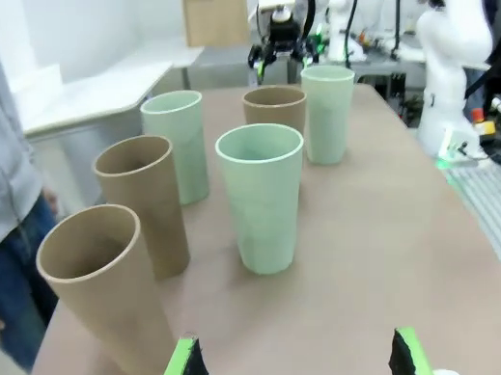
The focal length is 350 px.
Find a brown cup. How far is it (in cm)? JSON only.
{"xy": [98, 283], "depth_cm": 21.9}
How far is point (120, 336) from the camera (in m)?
0.265
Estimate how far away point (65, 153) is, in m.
1.860
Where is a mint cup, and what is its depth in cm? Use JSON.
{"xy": [267, 202], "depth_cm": 34.2}
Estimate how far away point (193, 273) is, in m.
0.432
